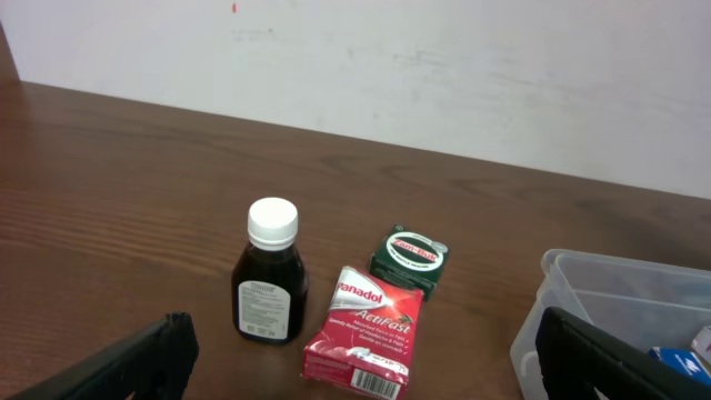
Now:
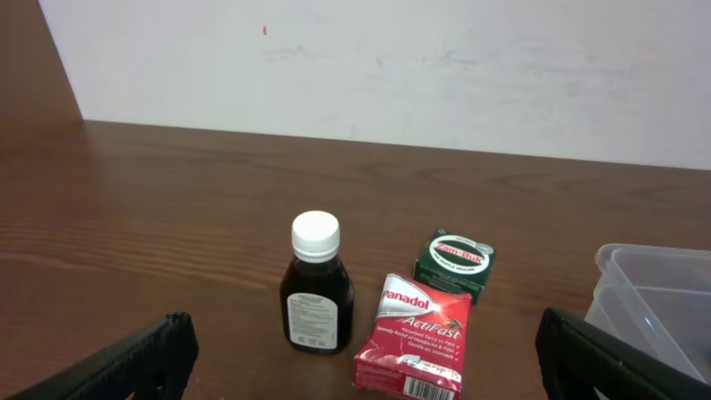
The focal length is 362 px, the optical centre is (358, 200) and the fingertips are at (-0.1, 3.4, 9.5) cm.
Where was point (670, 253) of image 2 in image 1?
[606, 261]
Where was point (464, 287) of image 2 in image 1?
[418, 283]
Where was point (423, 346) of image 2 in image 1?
[373, 339]
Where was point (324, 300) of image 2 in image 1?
[277, 289]
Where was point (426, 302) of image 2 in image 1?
[379, 296]
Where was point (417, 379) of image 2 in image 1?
[365, 371]
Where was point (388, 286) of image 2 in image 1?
[343, 278]
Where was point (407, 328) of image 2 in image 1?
[359, 321]
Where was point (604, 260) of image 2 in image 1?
[549, 264]
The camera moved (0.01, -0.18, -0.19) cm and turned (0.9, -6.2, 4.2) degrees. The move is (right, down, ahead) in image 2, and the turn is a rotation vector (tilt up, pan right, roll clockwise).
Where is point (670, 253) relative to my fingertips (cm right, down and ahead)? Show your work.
Match in image 1: (606, 261)
Lens distortion: small
With the camera's turn undone = (606, 261) rotated by (-0.9, 6.2, -4.2) degrees = (674, 251)
Parallax in x = 674 - 670 = 4 px, too small to triangulate
Depth ~ 23.8 cm
Right of the camera ~ 20.8 cm
Down from the camera ~ 3.5 cm
Offset = (right, down, depth) - fingertips = (20.8, 3.5, 23.8) - (-0.1, 3.4, 9.5) = (20.9, 0.1, 14.3) cm
If I closed now, would that point be between the fingertips? no
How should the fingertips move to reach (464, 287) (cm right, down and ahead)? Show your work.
Match in image 1: (418, 283)
Lens distortion: small
With the camera's turn undone = (418, 283) rotated by (-0.9, 6.2, -4.2) degrees = (466, 285)
Parallax in x = 466 - 464 = 2 px, too small to triangulate
Depth ~ 31.5 cm
Right of the camera = (x - centre x) * depth / focal length = (464 - 358) * 31.5 / 362 = 9.2 cm
Down from the camera = (y - centre y) * depth / focal length = (287 - 200) * 31.5 / 362 = 7.6 cm
Offset = (right, down, depth) - fingertips = (9.2, 7.6, 31.5) - (-0.1, 3.4, 9.5) = (9.3, 4.2, 22.0) cm
If I closed now, would that point be between the fingertips? no
